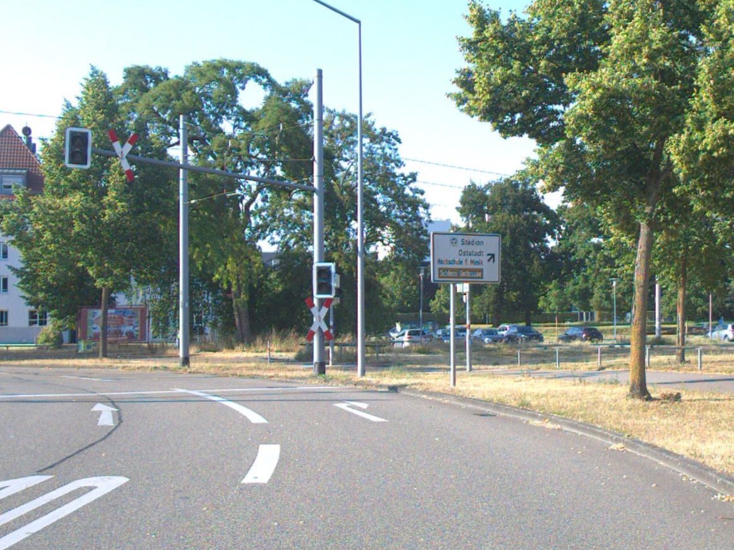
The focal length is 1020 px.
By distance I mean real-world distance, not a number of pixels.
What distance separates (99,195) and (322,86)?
14.5 m

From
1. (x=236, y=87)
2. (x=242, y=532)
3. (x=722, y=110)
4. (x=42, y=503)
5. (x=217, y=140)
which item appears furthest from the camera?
(x=236, y=87)

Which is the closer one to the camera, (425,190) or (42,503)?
(42,503)

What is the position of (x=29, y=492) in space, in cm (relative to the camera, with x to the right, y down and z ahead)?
(-305, 188, 945)

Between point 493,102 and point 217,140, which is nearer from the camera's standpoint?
point 493,102

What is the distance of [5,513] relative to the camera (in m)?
8.49

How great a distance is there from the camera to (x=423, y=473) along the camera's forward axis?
33.4 feet

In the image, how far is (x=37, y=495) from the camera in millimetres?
9389

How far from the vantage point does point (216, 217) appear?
172 feet

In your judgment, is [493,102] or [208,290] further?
[208,290]

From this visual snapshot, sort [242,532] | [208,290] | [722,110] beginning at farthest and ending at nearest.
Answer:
1. [208,290]
2. [722,110]
3. [242,532]

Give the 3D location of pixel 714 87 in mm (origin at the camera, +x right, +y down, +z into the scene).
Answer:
(5438, -2794, 15669)

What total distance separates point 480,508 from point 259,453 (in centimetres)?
444

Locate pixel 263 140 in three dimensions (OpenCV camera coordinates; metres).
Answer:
(-4.56, -5.67, 45.67)

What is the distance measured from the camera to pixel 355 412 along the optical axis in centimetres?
1775

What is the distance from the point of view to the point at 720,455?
34.1ft

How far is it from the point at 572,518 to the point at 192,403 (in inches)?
536

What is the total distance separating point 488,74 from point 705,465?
32.2 feet

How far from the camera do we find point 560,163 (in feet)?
63.3

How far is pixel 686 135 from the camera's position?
1563cm

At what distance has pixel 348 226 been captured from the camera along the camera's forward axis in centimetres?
5660

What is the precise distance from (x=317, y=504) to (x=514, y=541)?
214 cm

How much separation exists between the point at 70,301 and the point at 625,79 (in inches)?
1680
